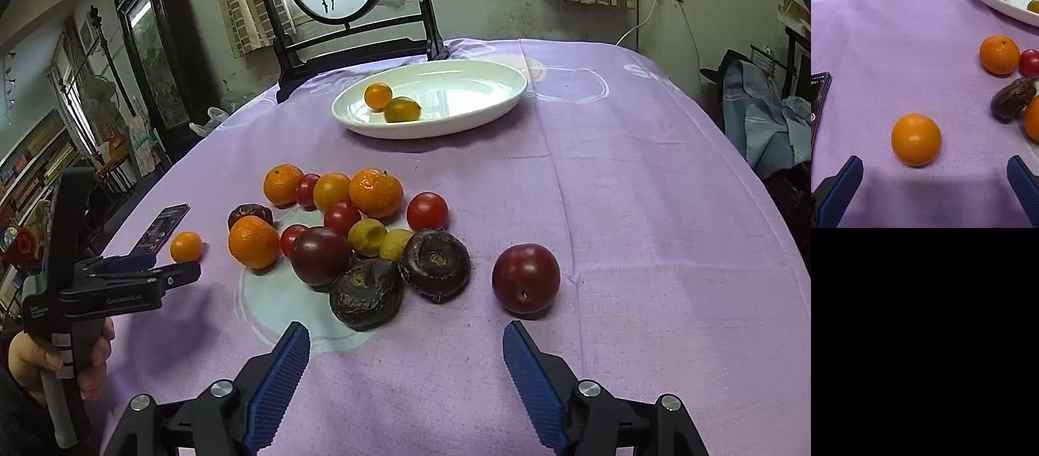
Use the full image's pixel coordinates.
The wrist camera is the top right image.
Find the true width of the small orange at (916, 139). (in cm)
approximately 3 cm
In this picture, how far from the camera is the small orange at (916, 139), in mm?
approximately 118 mm
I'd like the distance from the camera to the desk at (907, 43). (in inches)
approximately 8 in
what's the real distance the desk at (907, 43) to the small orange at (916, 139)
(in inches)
approximately 5 in
